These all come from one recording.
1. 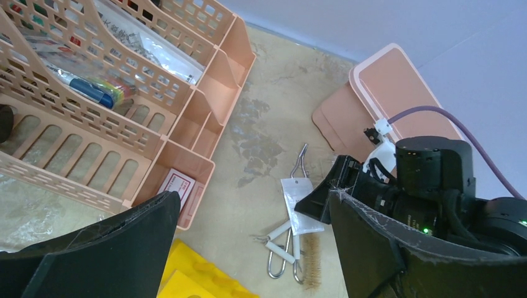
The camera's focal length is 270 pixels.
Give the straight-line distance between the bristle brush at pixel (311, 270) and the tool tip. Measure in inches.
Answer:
12.8 in
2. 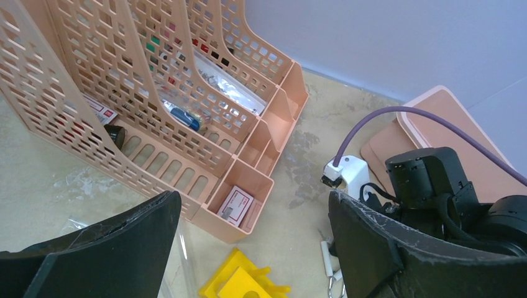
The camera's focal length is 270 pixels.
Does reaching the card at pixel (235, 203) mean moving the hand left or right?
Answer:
left
